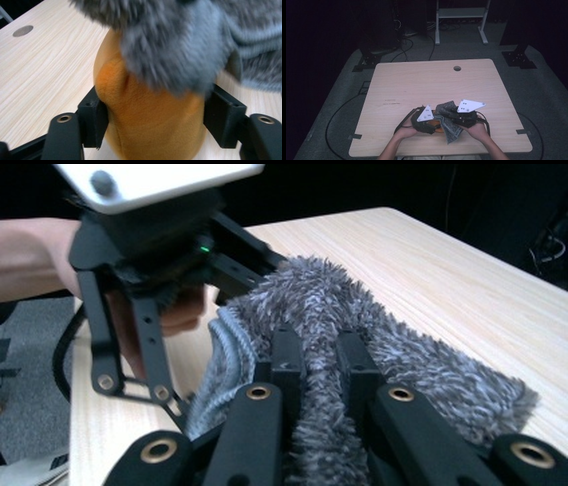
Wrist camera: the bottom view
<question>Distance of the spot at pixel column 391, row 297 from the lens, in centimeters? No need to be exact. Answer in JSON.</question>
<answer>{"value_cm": 37}</answer>
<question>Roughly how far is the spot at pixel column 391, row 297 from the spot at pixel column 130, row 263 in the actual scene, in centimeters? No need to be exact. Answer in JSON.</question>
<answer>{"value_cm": 32}</answer>
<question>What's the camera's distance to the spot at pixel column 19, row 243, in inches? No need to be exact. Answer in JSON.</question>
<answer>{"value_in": 8}</answer>
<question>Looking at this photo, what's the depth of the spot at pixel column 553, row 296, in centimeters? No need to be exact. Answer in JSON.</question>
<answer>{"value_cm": 40}</answer>
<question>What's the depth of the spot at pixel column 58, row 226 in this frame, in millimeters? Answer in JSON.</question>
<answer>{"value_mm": 191}</answer>
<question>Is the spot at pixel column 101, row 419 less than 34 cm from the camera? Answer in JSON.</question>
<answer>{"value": true}</answer>
